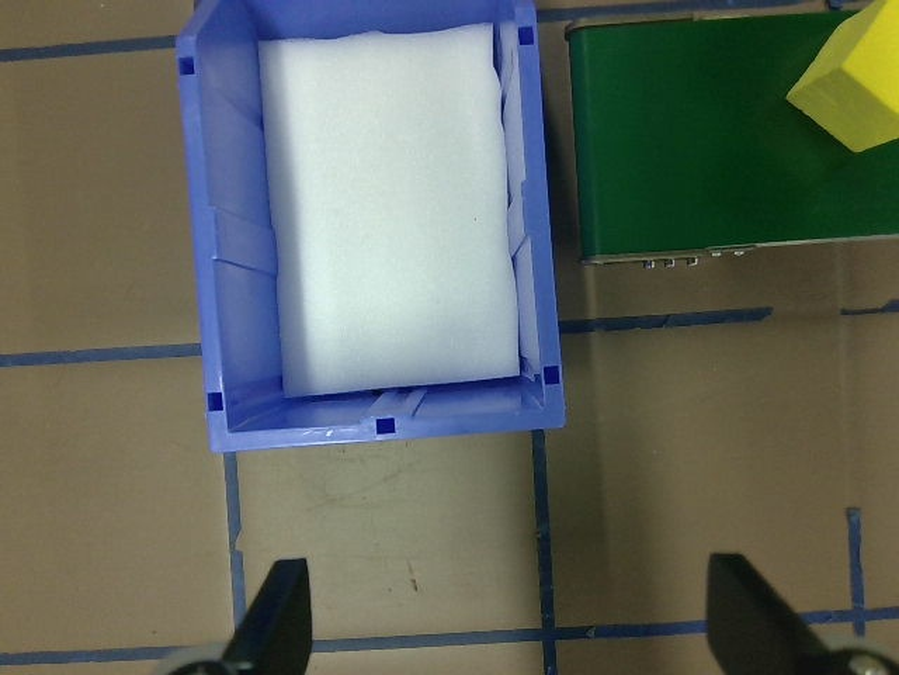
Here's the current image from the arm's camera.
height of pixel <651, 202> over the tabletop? 6.9 cm.
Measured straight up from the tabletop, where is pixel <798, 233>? 7.0 cm.
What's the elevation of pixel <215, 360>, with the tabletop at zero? 13.8 cm.
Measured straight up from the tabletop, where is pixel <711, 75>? 6.8 cm.
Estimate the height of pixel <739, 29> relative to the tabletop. 6.8 cm.
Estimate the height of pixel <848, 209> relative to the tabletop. 7.0 cm.
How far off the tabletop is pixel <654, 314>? 0.0 cm.
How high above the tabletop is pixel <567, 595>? 0.0 cm.
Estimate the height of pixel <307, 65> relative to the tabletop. 3.4 cm.
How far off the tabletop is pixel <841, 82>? 11.1 cm.
